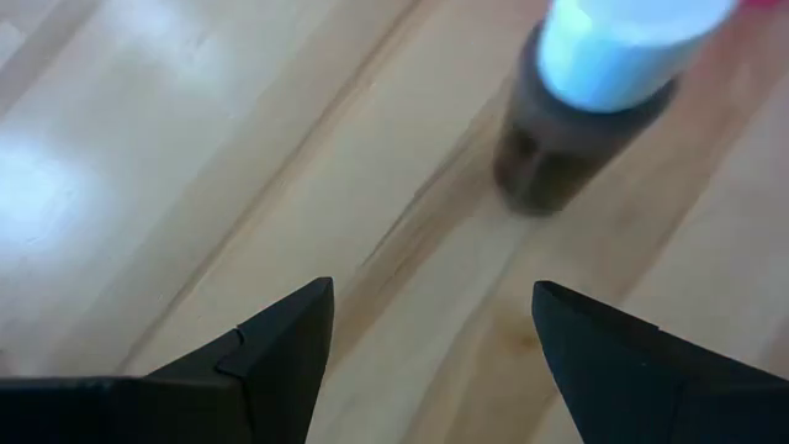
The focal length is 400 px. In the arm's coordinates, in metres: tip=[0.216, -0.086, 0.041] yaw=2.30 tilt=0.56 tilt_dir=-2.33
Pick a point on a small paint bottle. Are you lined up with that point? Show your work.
Small paint bottle: at (609, 48)
Spot straight below the gripper: (430, 299)
Error right in the picture ≈ 0.027 m
Error up in the picture ≈ 0.038 m
Picture right, in the arm's axes = (cos(yaw), sin(yaw)) = (cos(2.30), sin(2.30)) = (-0.666, 0.746)
Picture up, in the arm's axes = (-sin(yaw), cos(yaw)) = (-0.746, -0.666)
Move = error right × picture right + error up × picture up = 0.027 × (-0.666, 0.746) + 0.038 × (-0.746, -0.666) = (-0.046, -0.005) m
Goal = tip + move = (0.216, -0.086) + (-0.046, -0.005) = (0.170, -0.091) m
Length of the move = √((-0.046)² + (-0.005)²) = 0.046 m
Lined up (within 0.02 m)? 0.046 ≥ 0.02, so no
